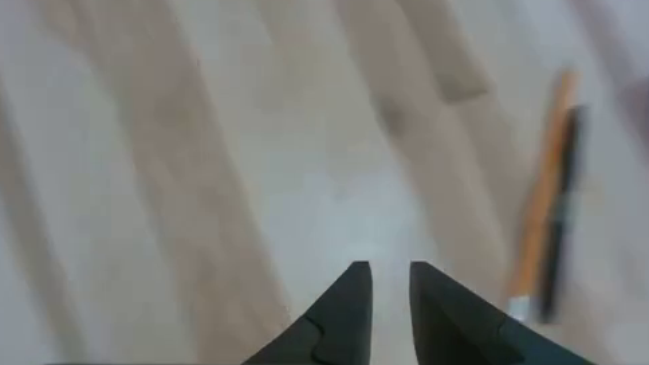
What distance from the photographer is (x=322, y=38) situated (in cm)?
25.9

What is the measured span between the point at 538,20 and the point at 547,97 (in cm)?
5.7

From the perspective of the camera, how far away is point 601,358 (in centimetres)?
24.2

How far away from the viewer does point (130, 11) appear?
24.0 cm

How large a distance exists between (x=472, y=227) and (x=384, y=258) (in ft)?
0.19

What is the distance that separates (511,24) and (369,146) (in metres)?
0.14

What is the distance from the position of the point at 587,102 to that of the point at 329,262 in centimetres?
21.1

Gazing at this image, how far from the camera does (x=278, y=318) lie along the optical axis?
0.21 metres

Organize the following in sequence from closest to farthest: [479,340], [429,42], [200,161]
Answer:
[479,340] < [200,161] < [429,42]

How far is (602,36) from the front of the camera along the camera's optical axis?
30.6 cm

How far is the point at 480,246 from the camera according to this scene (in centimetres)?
24.5

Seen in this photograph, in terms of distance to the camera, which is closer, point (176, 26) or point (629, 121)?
point (176, 26)

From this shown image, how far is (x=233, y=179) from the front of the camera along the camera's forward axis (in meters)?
0.23

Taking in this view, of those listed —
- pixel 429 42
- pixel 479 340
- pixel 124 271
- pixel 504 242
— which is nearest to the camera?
pixel 479 340

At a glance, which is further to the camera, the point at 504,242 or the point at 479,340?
the point at 504,242

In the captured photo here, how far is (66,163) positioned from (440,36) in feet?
0.73

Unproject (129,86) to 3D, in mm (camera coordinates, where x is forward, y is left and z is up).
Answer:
(229, 99, 48)

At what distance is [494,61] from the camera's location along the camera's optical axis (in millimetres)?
281

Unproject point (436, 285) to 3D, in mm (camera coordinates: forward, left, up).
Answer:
(87, -23, -21)

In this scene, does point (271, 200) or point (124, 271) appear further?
point (271, 200)

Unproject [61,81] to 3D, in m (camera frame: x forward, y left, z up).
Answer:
(0.223, 0.129, 0.049)

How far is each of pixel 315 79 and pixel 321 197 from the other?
6.9 centimetres

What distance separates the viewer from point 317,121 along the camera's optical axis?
9.64 inches
